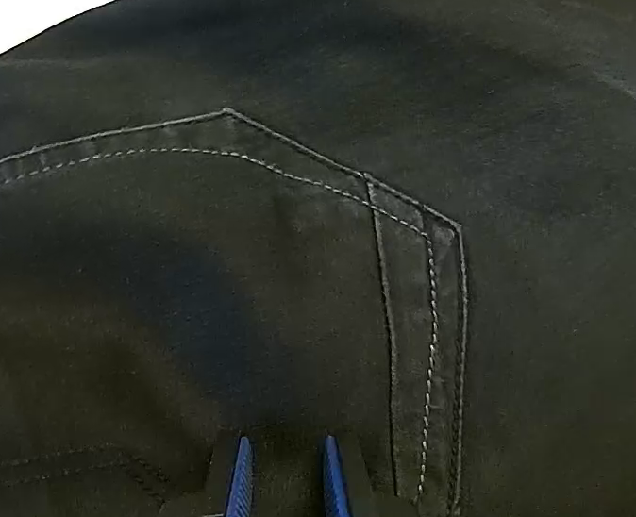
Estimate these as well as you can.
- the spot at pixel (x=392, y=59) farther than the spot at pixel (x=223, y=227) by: 32 mm.
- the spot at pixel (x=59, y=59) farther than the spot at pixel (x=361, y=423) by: 25 mm.
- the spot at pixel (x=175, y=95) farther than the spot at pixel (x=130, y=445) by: 35 mm.
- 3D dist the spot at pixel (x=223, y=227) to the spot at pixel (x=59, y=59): 71 mm.
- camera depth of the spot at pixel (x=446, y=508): 112 mm.
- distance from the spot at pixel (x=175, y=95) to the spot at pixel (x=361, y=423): 92 mm.
